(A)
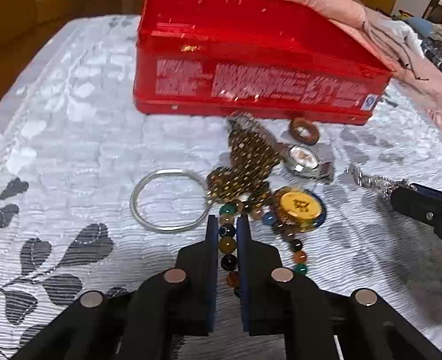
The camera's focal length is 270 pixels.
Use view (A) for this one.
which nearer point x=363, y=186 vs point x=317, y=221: point x=317, y=221
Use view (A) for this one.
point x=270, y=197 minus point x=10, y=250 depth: 2.2 inches
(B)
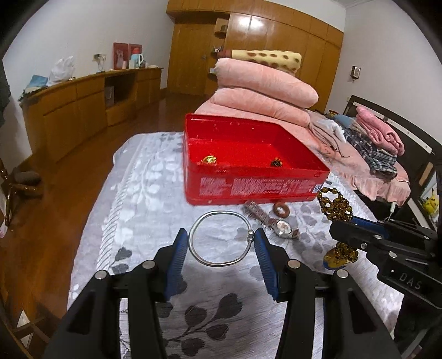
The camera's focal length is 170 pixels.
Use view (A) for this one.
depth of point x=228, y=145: 7.9 inches
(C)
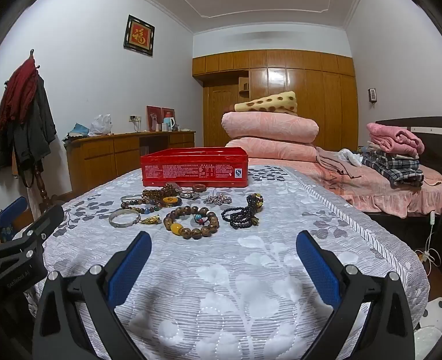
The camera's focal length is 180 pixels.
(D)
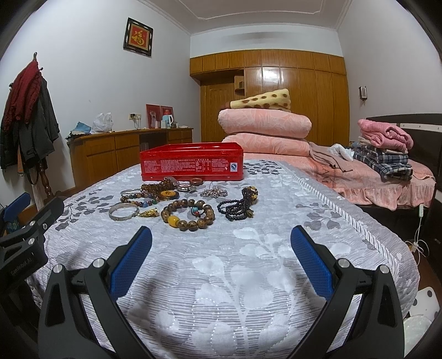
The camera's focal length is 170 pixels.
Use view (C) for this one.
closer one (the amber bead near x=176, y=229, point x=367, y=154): the amber bead near x=176, y=229
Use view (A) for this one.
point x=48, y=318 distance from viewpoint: 3.9 inches
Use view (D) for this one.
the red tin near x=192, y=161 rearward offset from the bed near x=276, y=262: 9.3 inches
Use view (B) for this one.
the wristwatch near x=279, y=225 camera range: 8.8 inches
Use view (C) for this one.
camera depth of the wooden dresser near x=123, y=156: 66.1 inches
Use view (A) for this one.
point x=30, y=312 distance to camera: 3.8 inches
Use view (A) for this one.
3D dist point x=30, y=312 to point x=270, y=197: 6.1 inches
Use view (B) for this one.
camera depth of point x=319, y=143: 31.9 inches
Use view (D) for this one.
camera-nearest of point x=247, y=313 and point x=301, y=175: point x=247, y=313
